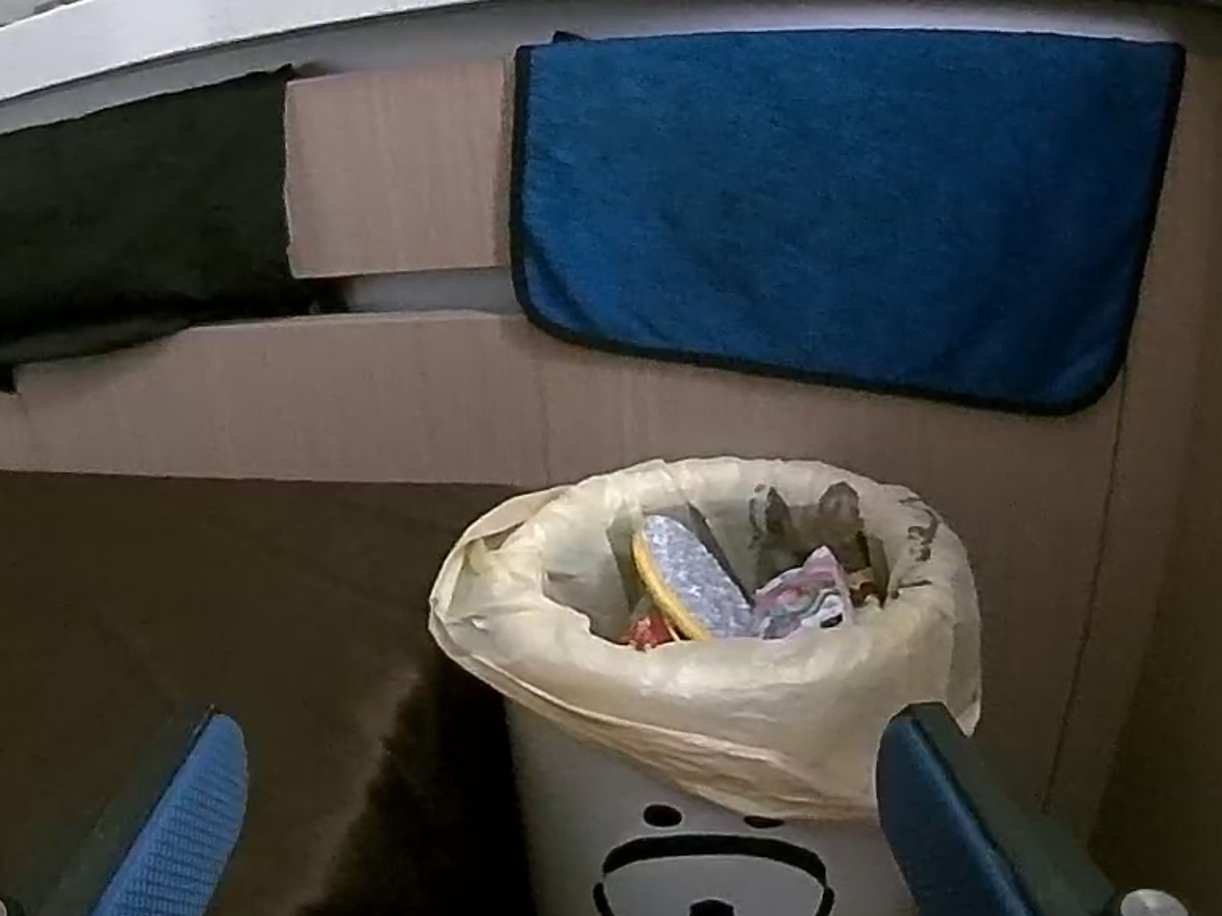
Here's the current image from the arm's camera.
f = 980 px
Ignore everything else; how wide is the trash bag?
25.0 cm.
The white trash bin at column 720, row 891 is how far from the trash bag at column 772, row 726?
10.5 cm.
